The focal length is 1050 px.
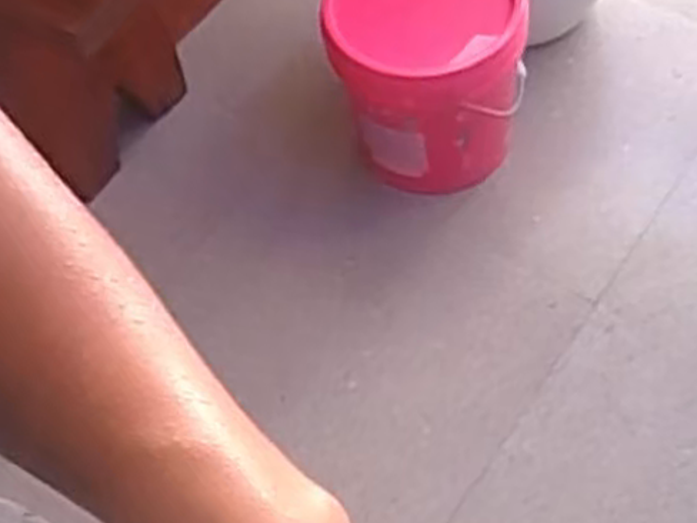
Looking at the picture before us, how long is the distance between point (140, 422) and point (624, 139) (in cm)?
162.2

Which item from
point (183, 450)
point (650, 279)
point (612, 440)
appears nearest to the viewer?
point (183, 450)

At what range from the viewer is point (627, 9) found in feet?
6.344

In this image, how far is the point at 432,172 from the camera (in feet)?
5.673

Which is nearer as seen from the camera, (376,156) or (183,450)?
(183,450)

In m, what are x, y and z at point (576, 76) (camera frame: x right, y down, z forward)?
(0.417, -0.338, 1.922)

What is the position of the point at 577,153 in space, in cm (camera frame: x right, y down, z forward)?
(39.9, -18.8, 182.0)

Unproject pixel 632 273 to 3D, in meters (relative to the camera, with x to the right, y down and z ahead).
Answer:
(0.449, 0.018, 1.640)

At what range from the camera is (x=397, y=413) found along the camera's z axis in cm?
158.8

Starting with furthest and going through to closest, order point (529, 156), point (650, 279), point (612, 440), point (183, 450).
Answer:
1. point (529, 156)
2. point (650, 279)
3. point (612, 440)
4. point (183, 450)

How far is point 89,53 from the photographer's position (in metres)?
1.483

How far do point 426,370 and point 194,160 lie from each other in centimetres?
63.7

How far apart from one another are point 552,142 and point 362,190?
0.348 m

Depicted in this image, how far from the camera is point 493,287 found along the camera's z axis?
66.36 inches

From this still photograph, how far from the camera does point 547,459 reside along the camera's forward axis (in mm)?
1496

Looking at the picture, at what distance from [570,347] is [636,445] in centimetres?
18.5

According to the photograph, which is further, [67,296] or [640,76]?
[640,76]

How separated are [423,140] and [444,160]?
0.077m

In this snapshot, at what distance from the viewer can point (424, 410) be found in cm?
158.1

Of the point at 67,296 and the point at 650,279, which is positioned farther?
the point at 650,279

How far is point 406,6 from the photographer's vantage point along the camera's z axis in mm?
1620

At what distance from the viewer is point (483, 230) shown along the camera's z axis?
175.1 cm

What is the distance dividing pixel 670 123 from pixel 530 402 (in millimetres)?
616
